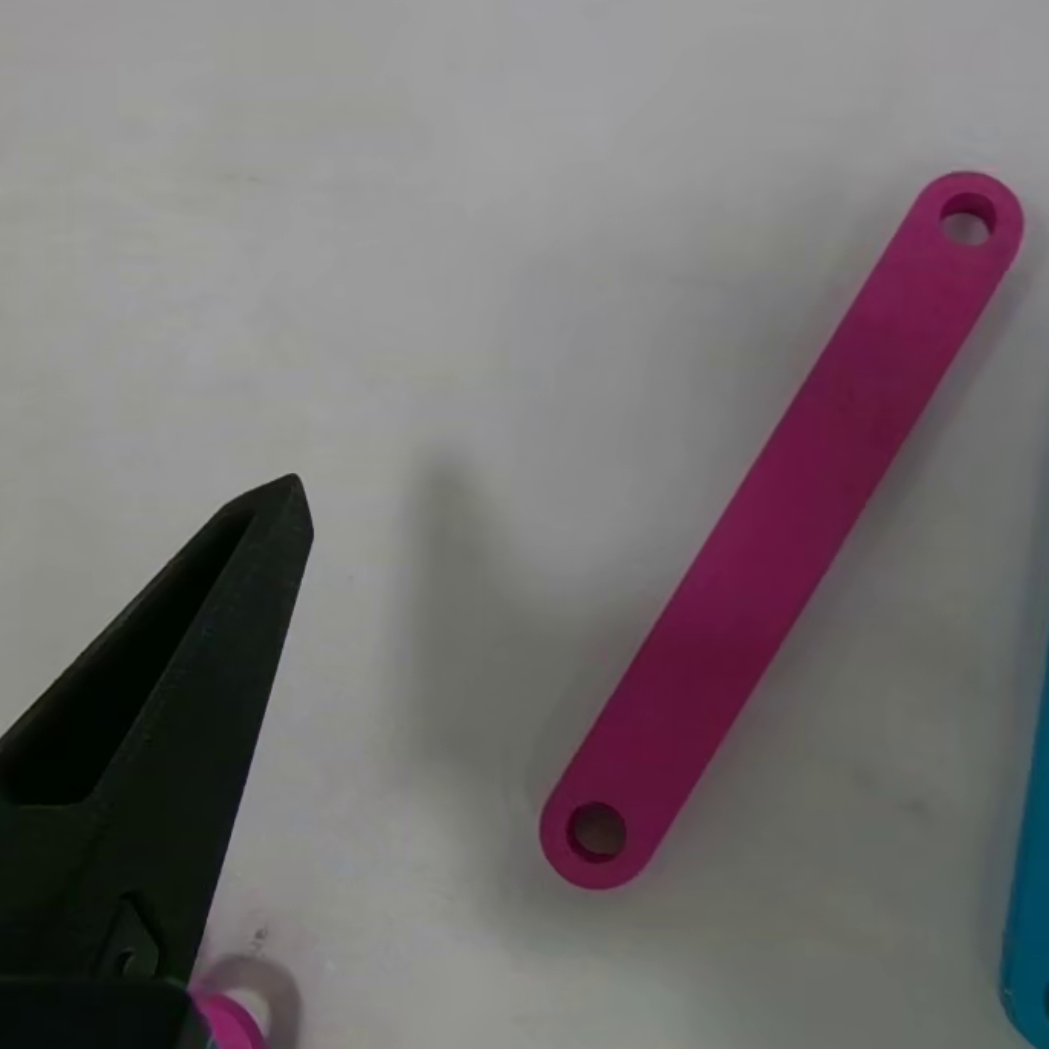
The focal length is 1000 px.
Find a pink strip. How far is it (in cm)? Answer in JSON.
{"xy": [781, 530], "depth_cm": 15.3}
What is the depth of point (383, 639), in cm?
16.5
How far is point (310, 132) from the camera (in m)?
0.18
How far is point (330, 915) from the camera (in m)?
0.16
